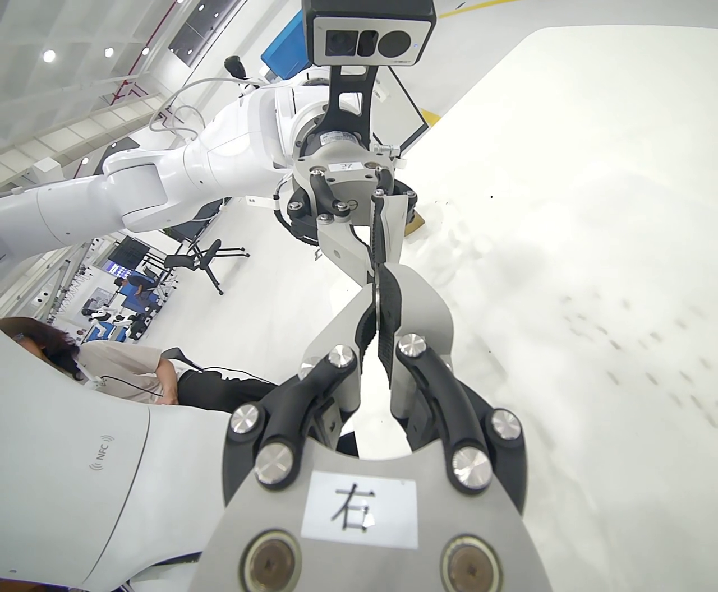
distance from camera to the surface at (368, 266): 159 mm
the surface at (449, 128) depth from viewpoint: 481 mm
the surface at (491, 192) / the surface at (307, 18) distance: 288 mm
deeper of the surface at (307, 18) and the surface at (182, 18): The surface at (182, 18)
